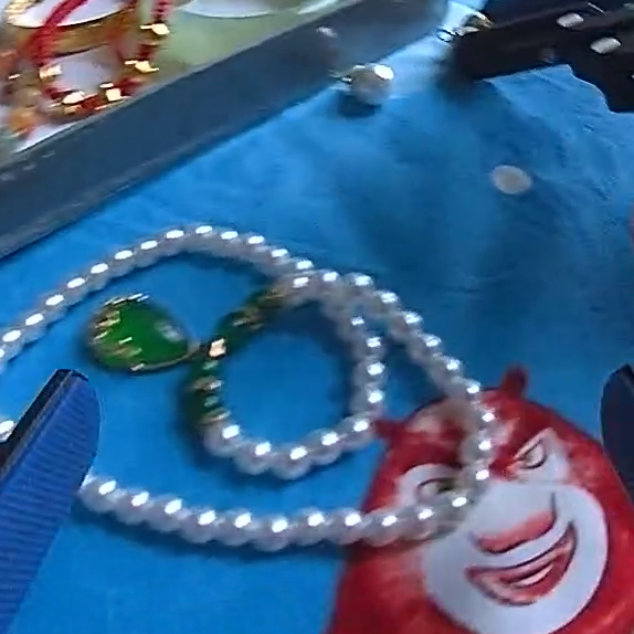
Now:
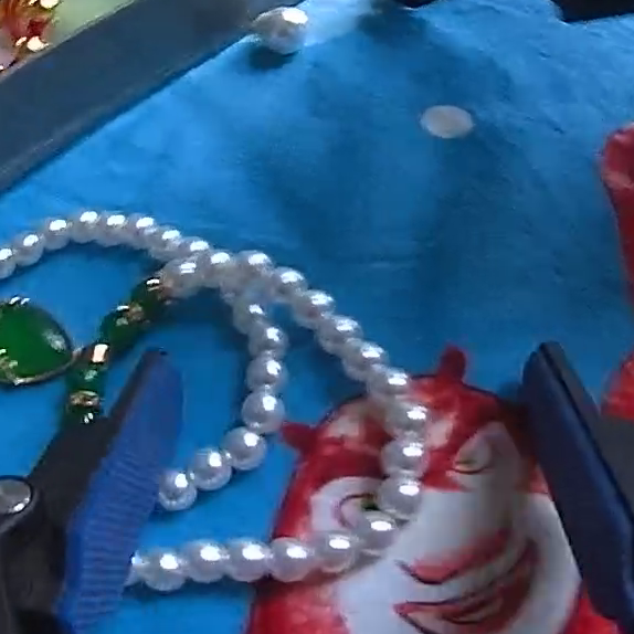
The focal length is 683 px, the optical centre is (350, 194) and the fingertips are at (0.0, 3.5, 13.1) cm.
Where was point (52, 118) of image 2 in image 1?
[164, 139]
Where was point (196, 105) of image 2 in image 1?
[294, 141]
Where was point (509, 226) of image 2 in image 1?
[559, 271]
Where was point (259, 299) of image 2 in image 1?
[359, 314]
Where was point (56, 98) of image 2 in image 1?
[169, 122]
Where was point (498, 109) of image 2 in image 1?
[553, 172]
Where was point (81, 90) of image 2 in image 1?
[191, 117]
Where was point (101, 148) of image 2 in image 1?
[208, 170]
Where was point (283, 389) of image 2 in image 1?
[384, 388]
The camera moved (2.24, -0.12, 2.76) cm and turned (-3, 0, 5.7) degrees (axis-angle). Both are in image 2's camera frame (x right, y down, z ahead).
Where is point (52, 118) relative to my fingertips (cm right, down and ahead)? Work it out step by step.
Same point in image 1: (164, 139)
Lens distortion: too large to triangulate
Depth: about 16.2 cm
Right of the camera: about -7.6 cm
Down from the camera: about -1.9 cm
From the fingertips = (right, down, depth) - fingertips = (-7.6, -1.9, 16.2) - (0.0, 3.5, 13.1) = (-7.6, -5.4, 3.1) cm
Is that point where the fingertips would close? no
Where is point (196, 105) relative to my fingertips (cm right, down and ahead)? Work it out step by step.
Same point in image 1: (294, 141)
Lens distortion: small
Corrected for the turn = (294, 141) rotated by (3, 0, -5.7) degrees = (287, 111)
Disparity in x = 287 - 196 = 91 px
Pixels from centre = 287 - 350 = -63 px
Depth = (focal length * move right - pixels from centre * move ahead) / disparity = (683 * 2.24 - (-63) * 2.76) / 91 = (1529.92 - (-173.88)) / 91 = 1703.8 / 91 = 18.7 cm
Right of the camera = (x - centre x) * depth / focal length = (196 - 350) * 18.7 / 683 = -4.2 cm
Down from the camera = (y - centre y) * depth / focal length = (105 - 194) * 18.7 / 683 = -2.4 cm
From the fingertips = (right, down, depth) - fingertips = (-4.2, -2.4, 18.7) - (0.0, 3.5, 13.1) = (-4.2, -5.9, 5.6) cm
Is that point where the fingertips would close? no
